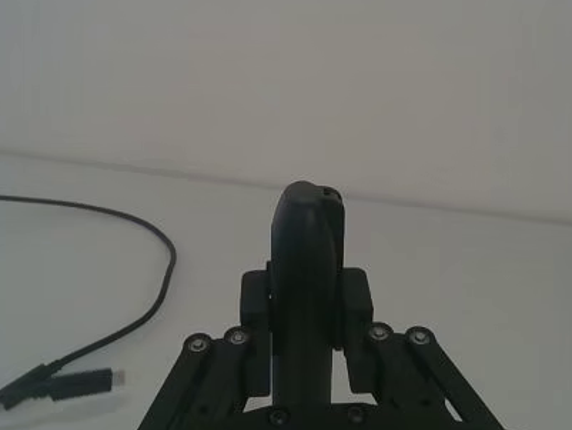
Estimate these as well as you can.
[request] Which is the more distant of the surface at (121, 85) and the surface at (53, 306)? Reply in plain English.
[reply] The farther one is the surface at (121, 85).
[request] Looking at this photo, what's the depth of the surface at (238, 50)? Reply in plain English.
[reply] The surface at (238, 50) sits about 53.8 cm away.
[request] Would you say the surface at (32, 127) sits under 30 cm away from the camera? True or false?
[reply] false
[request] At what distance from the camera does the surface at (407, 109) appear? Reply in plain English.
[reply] Roughly 53.2 cm.
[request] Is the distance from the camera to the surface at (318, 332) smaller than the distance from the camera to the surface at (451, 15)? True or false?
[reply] true
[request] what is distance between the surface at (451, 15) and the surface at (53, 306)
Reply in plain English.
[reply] The distance is about 39.5 cm.
